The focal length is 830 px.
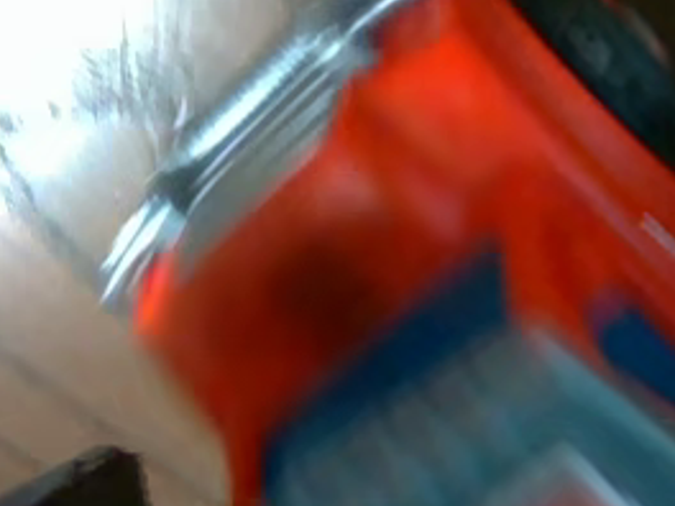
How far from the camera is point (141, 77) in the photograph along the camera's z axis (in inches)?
4.78

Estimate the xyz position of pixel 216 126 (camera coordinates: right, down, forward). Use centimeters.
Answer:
(-1.6, -1.7, 11.9)

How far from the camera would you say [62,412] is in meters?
0.157

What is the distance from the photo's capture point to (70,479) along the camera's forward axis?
0.094 meters

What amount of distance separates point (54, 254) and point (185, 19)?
1.78 inches

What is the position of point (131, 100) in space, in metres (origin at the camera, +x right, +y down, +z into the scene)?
(-0.028, -0.021, 0.123)

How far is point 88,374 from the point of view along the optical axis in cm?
15.2

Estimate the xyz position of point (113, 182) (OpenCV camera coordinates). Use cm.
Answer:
(-3.2, -1.0, 13.1)

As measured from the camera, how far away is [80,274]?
141mm

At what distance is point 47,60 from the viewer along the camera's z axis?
0.122 m

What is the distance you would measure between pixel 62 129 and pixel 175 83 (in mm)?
18

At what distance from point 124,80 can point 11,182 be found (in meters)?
0.025

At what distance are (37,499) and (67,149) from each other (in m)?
0.056

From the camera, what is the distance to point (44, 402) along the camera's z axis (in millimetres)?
156

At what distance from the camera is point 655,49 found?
10.2cm

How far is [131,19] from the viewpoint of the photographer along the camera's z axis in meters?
0.117
